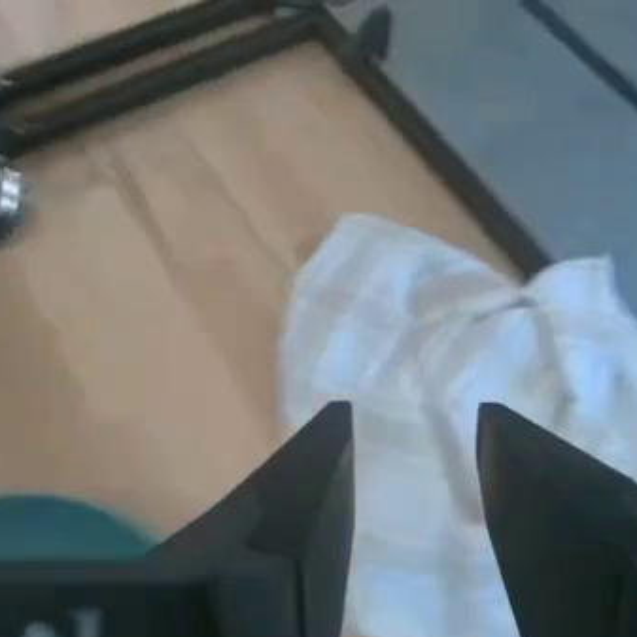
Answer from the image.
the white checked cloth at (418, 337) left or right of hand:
right
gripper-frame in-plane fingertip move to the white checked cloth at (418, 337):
right: 34 millimetres / down: 95 millimetres
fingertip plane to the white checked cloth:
310 millimetres
